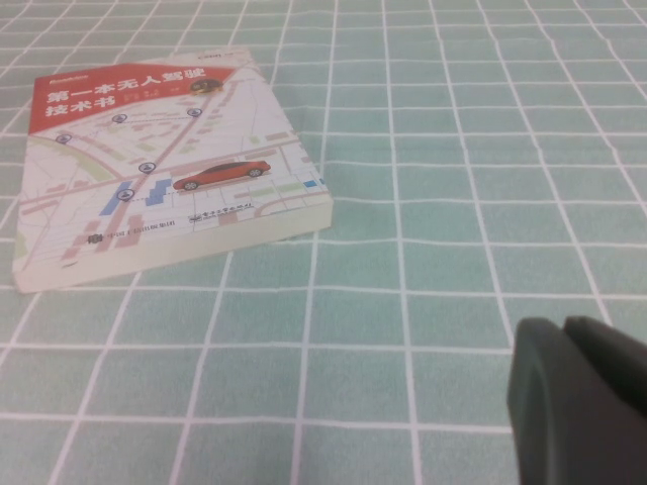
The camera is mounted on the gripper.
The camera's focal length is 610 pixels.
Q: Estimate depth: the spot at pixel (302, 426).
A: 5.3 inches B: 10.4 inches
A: B
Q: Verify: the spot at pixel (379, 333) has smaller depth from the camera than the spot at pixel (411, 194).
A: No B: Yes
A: B
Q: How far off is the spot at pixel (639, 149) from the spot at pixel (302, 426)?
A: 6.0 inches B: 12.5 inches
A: B
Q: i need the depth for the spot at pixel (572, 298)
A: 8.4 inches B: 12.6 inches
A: B
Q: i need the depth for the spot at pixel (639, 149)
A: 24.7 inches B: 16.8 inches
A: B
